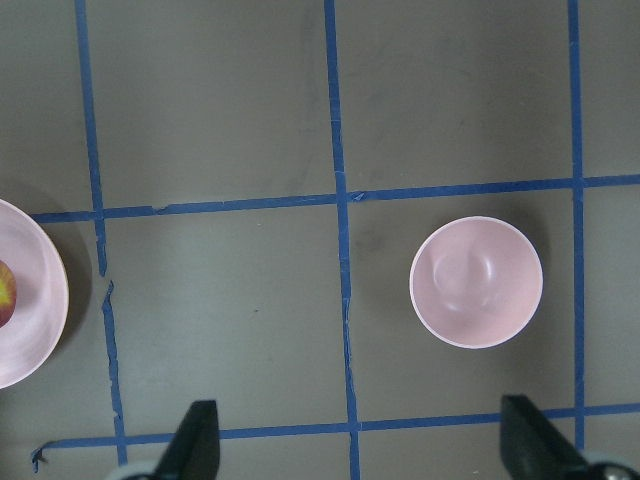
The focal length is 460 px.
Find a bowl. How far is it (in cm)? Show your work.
Position in the image: (476, 269)
Opposite edges: (476, 216), (476, 348)
Span in the image = 348 - 216 = 132 px
Physical span ≈ 12.0 cm
Depth = focal length · physical span / span in the image = 460 · 12.0 / 132 = 41.8 cm
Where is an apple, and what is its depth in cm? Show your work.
Position in the image: (7, 280)
Opposite edges: (8, 267), (8, 320)
Span in the image = 320 - 267 = 53 px
Physical span ≈ 5.1 cm
Depth = focal length · physical span / span in the image = 460 · 5.1 / 53 = 44.3 cm
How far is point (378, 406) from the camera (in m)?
0.481
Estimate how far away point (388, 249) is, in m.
0.466
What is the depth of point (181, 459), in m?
0.112
